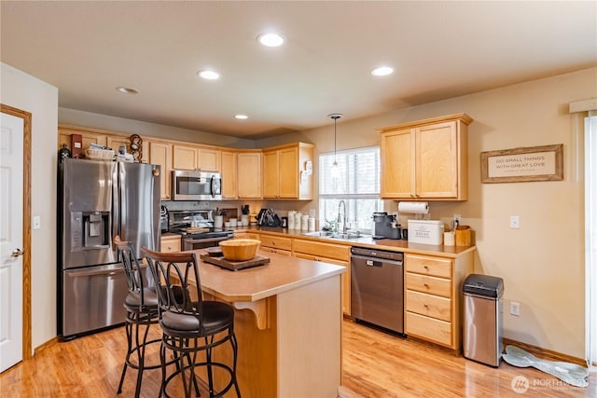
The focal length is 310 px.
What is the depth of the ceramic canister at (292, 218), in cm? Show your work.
Endpoints: (292, 210), (290, 229)
True size ≈ 30.4 cm
Size in the image = √((292 − 290)² + (229 − 210)²) = 19 px
Distance = focal length × true size / size in the image = 310 × 30.4 / 19 = 496.0 cm
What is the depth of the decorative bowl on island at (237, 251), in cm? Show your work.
Endpoints: (219, 244), (260, 244)
True size ≈ 27.8 cm
Size in the image = 260 − 219 = 41 px
Distance = focal length × true size / size in the image = 310 × 27.8 / 41 = 210.2 cm
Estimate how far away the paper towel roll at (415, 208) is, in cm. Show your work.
Endpoints: (397, 207), (429, 208)
True size ≈ 34.6 cm
Size in the image = √((429 − 397)² + (208 − 207)²) = 32 px
Distance = focal length × true size / size in the image = 310 × 34.6 / 32 = 335.2 cm
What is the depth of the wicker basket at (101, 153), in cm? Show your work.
Endpoints: (84, 153), (114, 155)
True size ≈ 31.4 cm
Size in the image = √((114 − 84)² + (155 − 153)²) = 30 px
Distance = focal length × true size / size in the image = 310 × 31.4 / 30 = 324.5 cm
